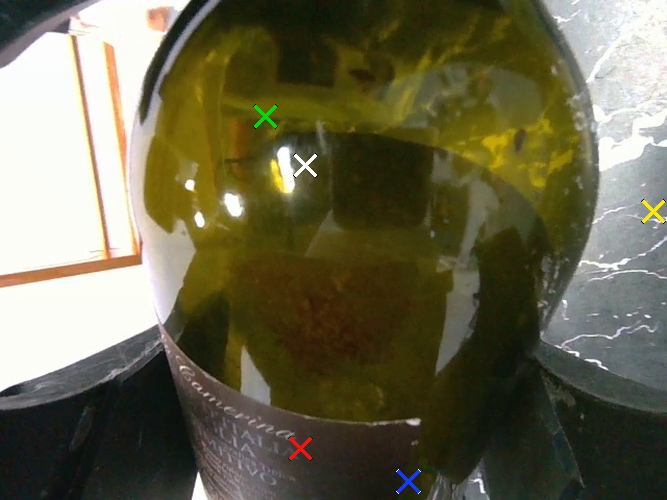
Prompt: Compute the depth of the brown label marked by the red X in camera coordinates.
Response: 7.1 centimeters.

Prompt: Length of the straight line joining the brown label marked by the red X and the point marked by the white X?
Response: 4.4 centimeters.

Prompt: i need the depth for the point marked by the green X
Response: 6.3 centimeters.

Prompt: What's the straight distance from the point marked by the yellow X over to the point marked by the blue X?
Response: 24.0 centimeters.

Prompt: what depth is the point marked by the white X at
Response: 6.3 centimeters.

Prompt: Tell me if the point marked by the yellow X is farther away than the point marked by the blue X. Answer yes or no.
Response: Yes.

